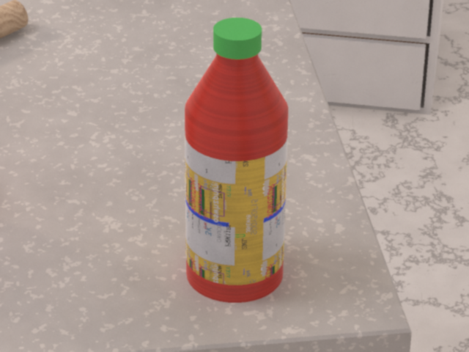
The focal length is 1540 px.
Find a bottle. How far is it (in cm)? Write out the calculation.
Position in the image: (235, 171)
Endpoints: (236, 17), (236, 302)
Size in the image = 302 - 17 = 285 px
Actual size ≈ 19.3 cm
Depth = focal length · actual size / size in the image = 1540 · 19.3 / 285 = 104.3 cm
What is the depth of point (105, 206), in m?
1.115
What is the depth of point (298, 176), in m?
1.150
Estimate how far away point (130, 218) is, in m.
1.103
